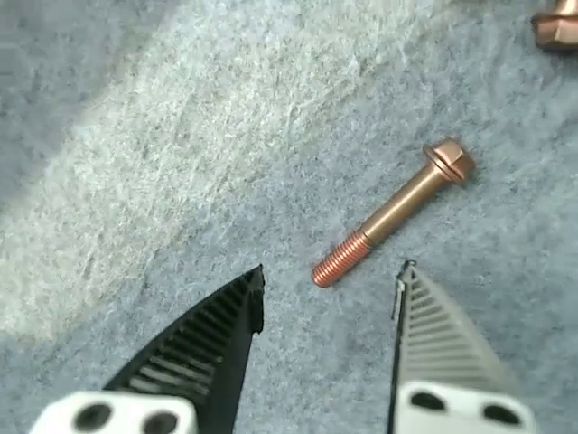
Please compare point (107, 73) and point (564, 410) and say which is nearer to the camera.
point (107, 73)
Can you tell how far point (97, 136) is from the camera?
about 16.2 cm
Could you work out the distance between point (97, 136) and point (564, 410)?
about 22.9 cm
